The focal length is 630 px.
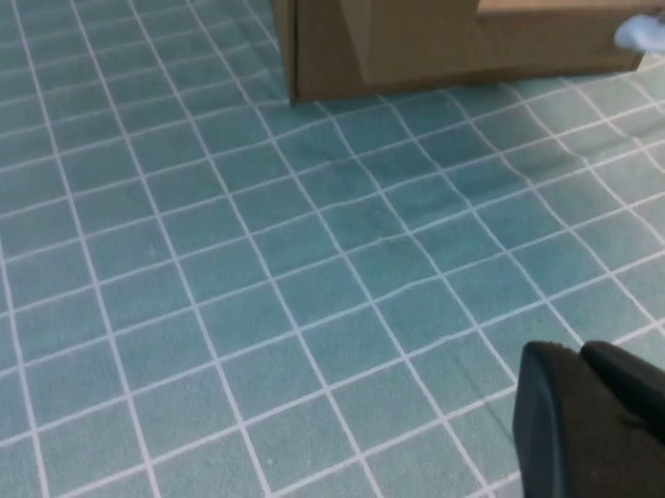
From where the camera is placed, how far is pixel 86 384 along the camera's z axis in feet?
1.019

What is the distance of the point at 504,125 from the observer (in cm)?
43.3

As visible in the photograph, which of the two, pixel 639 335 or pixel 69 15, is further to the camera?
pixel 69 15

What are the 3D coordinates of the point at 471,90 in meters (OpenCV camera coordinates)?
(0.104, -0.120, 0.454)

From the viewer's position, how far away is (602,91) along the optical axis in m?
0.458

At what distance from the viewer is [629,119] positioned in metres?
0.440

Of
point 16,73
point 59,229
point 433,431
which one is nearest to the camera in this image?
point 433,431

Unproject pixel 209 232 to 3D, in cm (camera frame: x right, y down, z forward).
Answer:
(-6.8, -1.4, 36.9)

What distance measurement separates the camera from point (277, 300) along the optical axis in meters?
0.342

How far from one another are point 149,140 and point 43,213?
8.2cm

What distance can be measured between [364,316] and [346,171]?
10.9 centimetres

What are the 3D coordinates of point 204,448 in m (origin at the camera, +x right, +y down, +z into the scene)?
(-0.056, 0.089, 0.292)

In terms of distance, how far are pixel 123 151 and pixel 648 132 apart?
35.2 centimetres

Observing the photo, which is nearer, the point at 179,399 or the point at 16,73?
the point at 179,399

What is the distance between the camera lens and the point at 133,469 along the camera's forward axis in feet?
0.938

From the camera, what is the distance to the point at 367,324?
0.333m

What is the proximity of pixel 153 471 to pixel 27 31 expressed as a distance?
0.364 metres

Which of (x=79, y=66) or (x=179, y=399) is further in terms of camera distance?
(x=79, y=66)

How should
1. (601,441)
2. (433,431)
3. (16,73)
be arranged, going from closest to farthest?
(601,441) → (433,431) → (16,73)

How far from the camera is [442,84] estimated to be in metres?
0.454

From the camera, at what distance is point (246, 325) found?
332 mm

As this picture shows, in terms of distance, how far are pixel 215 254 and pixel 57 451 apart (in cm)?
12.9

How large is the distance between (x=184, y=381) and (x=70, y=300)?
0.082m
